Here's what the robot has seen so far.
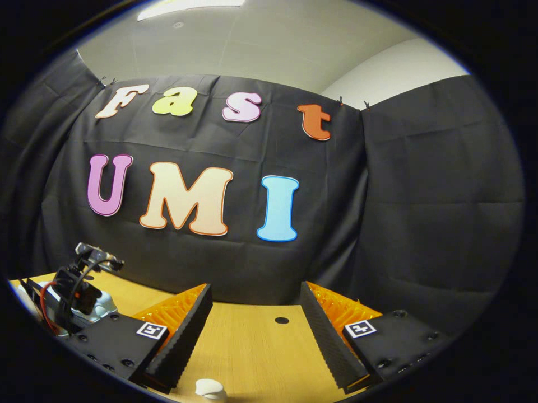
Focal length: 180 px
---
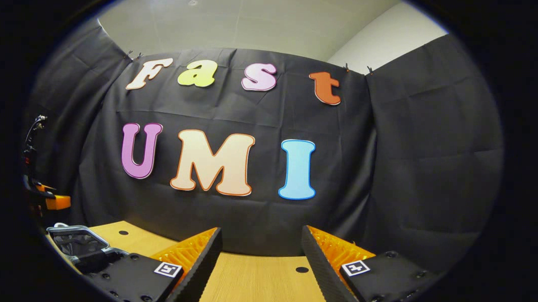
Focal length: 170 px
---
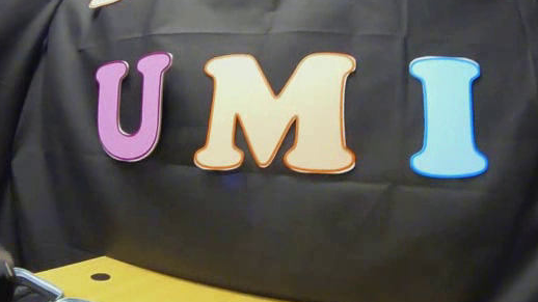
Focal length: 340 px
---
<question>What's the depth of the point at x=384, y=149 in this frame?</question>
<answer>65.9 cm.</answer>
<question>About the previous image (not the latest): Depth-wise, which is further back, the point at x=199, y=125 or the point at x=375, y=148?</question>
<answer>The point at x=375, y=148.</answer>
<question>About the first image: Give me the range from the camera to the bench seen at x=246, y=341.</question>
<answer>39.4 cm.</answer>
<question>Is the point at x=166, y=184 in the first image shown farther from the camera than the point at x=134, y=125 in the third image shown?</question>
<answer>No.</answer>
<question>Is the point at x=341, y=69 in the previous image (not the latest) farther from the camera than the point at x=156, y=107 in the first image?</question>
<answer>Yes.</answer>
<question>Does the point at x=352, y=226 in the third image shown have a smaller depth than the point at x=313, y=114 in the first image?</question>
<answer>Yes.</answer>
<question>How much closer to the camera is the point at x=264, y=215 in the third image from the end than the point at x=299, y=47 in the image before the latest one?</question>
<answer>130.2 cm.</answer>
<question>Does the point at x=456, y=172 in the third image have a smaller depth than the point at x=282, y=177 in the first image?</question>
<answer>Yes.</answer>
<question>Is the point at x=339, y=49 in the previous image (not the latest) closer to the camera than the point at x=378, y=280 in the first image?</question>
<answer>No.</answer>
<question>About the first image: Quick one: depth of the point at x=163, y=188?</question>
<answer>61.5 cm.</answer>
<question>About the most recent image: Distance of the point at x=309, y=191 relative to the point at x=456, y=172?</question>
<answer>31.9 cm.</answer>
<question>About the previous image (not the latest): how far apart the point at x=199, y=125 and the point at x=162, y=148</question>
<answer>21.9 cm.</answer>
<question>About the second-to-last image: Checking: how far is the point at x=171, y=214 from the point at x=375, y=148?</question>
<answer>116.4 cm.</answer>
